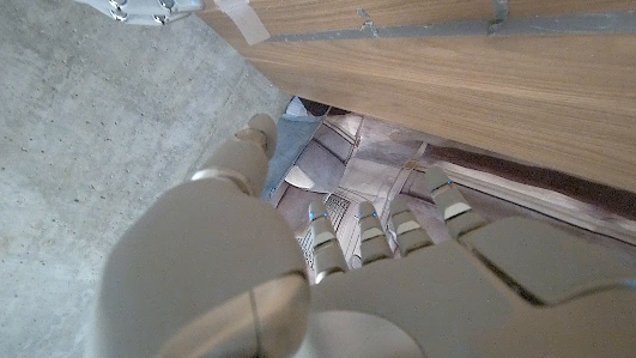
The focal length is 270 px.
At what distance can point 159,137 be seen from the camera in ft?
2.726

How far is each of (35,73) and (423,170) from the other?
35.14 inches

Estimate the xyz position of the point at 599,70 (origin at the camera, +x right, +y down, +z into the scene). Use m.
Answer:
(0.248, -0.088, 0.231)

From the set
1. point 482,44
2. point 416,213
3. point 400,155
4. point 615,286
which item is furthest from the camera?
point 400,155

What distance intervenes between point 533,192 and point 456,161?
133 mm

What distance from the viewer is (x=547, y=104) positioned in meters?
0.300

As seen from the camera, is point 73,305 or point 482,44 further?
point 73,305

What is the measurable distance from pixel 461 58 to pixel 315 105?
2.021ft

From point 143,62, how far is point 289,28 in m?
0.484

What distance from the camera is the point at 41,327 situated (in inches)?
31.11

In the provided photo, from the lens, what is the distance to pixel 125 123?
0.771m

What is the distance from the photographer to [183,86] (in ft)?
2.726

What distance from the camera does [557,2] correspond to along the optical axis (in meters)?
0.207

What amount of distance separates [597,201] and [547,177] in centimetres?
6.4

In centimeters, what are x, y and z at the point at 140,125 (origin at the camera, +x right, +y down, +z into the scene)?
(-50.7, -14.0, 79.3)

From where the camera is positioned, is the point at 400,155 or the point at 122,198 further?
the point at 122,198

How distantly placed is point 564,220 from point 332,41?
432 millimetres

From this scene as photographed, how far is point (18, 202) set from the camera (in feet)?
2.263

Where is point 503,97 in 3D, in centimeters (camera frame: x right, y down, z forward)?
(23.4, -9.4, 33.3)

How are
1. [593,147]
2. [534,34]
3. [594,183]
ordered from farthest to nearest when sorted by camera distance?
[594,183]
[593,147]
[534,34]

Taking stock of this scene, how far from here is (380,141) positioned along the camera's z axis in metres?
0.665

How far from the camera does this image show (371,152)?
0.669 m
